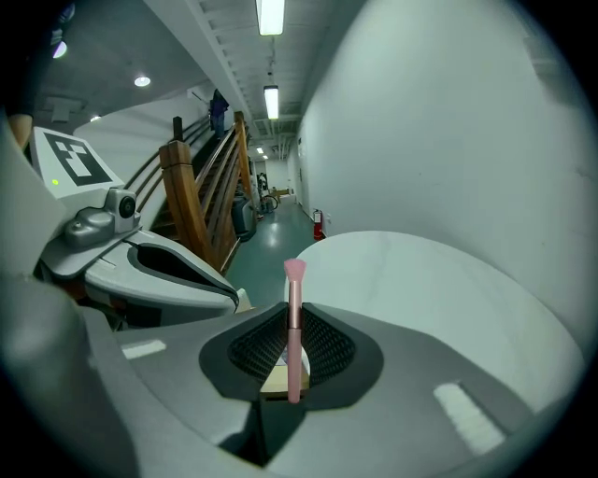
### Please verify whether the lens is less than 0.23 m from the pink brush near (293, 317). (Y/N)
Y

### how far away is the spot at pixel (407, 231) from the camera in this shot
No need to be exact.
~0.6 m

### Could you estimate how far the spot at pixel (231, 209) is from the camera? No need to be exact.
~2.0 m

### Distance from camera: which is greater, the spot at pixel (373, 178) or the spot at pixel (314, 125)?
the spot at pixel (314, 125)

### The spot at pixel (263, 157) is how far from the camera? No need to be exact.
~3.9 m

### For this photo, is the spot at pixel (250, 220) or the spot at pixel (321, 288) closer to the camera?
the spot at pixel (321, 288)

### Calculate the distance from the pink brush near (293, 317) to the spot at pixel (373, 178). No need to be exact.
~0.9 m

